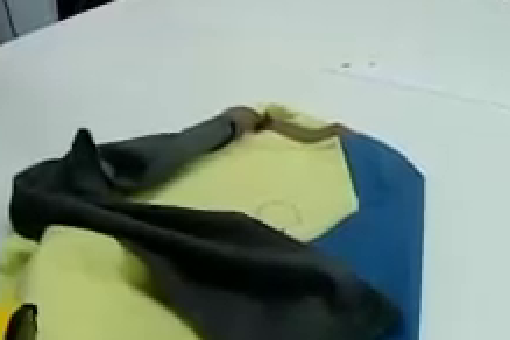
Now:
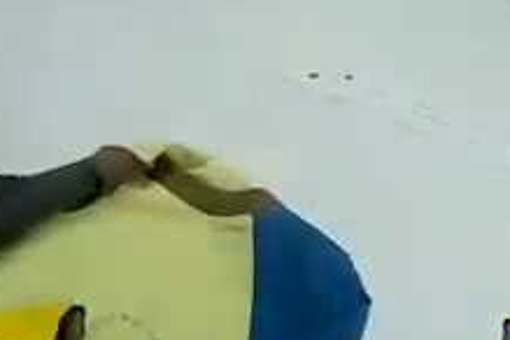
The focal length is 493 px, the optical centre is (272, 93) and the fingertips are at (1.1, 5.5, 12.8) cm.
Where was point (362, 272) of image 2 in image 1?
[415, 164]
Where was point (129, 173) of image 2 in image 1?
[249, 123]
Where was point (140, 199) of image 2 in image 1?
[257, 140]
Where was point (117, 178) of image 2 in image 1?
[243, 126]
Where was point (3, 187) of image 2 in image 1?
[158, 143]
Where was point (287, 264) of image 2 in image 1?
[367, 161]
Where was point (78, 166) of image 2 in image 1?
[213, 121]
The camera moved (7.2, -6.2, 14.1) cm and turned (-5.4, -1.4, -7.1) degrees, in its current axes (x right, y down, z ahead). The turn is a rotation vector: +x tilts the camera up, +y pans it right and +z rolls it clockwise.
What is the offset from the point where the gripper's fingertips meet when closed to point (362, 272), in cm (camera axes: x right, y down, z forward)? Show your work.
Match in image 1: (415, 164)
Lens distortion: large, but it mostly cancels out here
With the camera's turn undone = (415, 164) rotated by (5.4, 1.4, 7.1) degrees = (420, 135)
Parallax in y = 135 - 272 = -137 px
Pixels from centre = 135 - 93 = 42 px
Depth = (focal length × move down - pixels from centre × move ahead) / parallax = (493 × (-6.2) - 42 × 14.1) / (-137) = (-3056.6 - 592.2) / (-137) = -3648.8 / (-137) = 26.6 cm
Right of the camera ≈ 5.1 cm
Down from the camera ≈ 10.2 cm
From the fingertips = (right, down, depth) - fingertips = (5.1, 10.2, 26.6) - (1.1, 5.5, 12.8) = (4.0, 4.7, 13.8) cm
If I closed now, would that point be between the fingertips? no
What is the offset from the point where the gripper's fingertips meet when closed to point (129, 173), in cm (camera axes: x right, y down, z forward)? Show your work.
Match in image 1: (249, 123)
Lens distortion: small
With the camera's turn undone = (249, 123) rotated by (5.4, 1.4, 7.1) degrees = (260, 74)
Parallax in x = 260 - 129 = 131 px
Pixels from centre = 260 - 272 = -12 px
Depth = (focal length × move right - pixels from centre × move ahead) / parallax = (493 × 7.2 - (-12) × 14.1) / 131 = (3549.6 - (-169.2)) / 131 = 3718.8 / 131 = 28.4 cm
Right of the camera ≈ -8.6 cm
Down from the camera ≈ 4.8 cm
From the fingertips = (right, down, depth) - fingertips = (-8.6, 4.8, 28.4) - (1.1, 5.5, 12.8) = (-9.7, -0.7, 15.6) cm
If I closed now, would that point be between the fingertips? no
